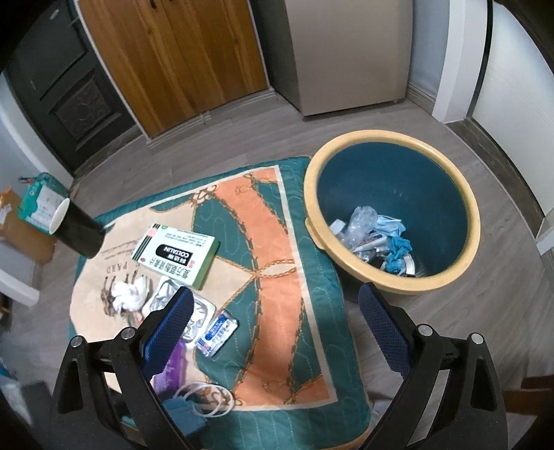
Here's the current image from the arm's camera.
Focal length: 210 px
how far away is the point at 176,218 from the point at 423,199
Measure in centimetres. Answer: A string stretched from the point at 423,199 to the point at 176,218 would measure 43.5 centimeters.
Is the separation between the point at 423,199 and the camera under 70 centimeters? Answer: Yes.
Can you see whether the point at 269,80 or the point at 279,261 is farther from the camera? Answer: Comparing the point at 269,80 with the point at 279,261, the object at greater depth is the point at 269,80.
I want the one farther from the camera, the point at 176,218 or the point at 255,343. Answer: Ranking the point at 176,218 and the point at 255,343 by depth, the farther comes out as the point at 176,218.
